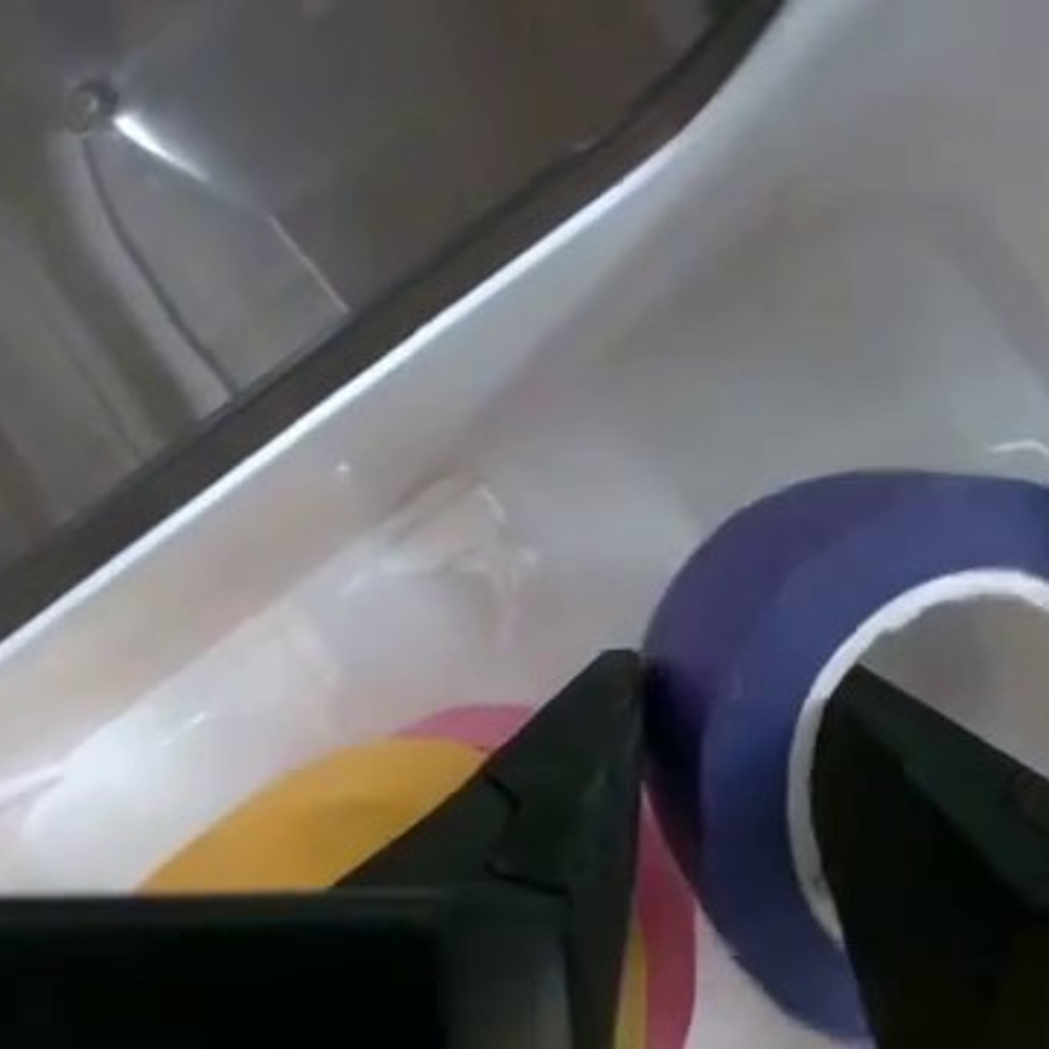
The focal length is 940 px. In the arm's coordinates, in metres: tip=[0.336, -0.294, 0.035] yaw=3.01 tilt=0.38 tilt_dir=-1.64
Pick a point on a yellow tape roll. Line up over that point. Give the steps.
Yellow tape roll: pixel (333, 817)
Spot straight below the gripper: (732, 686)
Gap right in the image ≈ -0.042 m
Gap up in the image ≈ -0.012 m
Image right, in the arm's axes = (cos(yaw), sin(yaw)) = (cos(3.01), sin(3.01)) = (-0.991, 0.131)
Image up, in the arm's axes = (-sin(yaw), cos(yaw)) = (-0.131, -0.991)
Move = gap right × image right + gap up × image up = -0.042 × (-0.991, 0.131) + (-0.012) × (-0.131, -0.991) = (0.043, 0.006) m
Goal = tip + move = (0.336, -0.294) + (0.043, 0.006) = (0.379, -0.288) m
Length of the move = √(0.043² + 0.006²) = 0.043 m
Lined up before moving (within 0.02 m)? 0.043 ≥ 0.02, so no
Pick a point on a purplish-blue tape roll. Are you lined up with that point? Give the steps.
Purplish-blue tape roll: pixel (753, 619)
Spot straight below the gripper: (732, 686)
Gap right in the image ≈ 0.001 m
Gap up in the image ≈ 0.010 m
Image right, in the arm's axes = (cos(yaw), sin(yaw)) = (cos(3.01), sin(3.01)) = (-0.991, 0.131)
Image up, in the arm's axes = (-sin(yaw), cos(yaw)) = (-0.131, -0.991)
Move = gap right × image right + gap up × image up = 0.001 × (-0.991, 0.131) + 0.010 × (-0.131, -0.991) = (-0.002, -0.010) m
Goal = tip + move = (0.336, -0.294) + (-0.002, -0.010) = (0.334, -0.304) m
Length of the move = √((-0.002)² + (-0.010)²) = 0.010 m
Lined up (within 0.02 m)? 0.010 < 0.02, so yes
